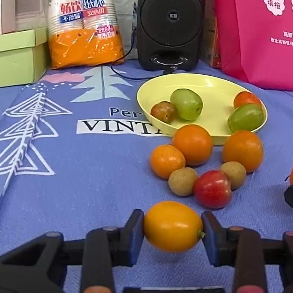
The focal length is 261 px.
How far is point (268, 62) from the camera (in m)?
0.451
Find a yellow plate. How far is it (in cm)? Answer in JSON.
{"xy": [216, 86], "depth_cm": 42.5}
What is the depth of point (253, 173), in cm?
26.2
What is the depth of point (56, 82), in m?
0.406
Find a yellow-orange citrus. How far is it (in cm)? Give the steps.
Position in the image: (172, 226)
Opposite edges: (172, 201), (172, 252)
Apparent span = 252 - 201 = 51 px
Physical span ≈ 2.8 cm
Depth = focal length · physical span / apparent span = 261 · 2.8 / 51 = 14.3 cm
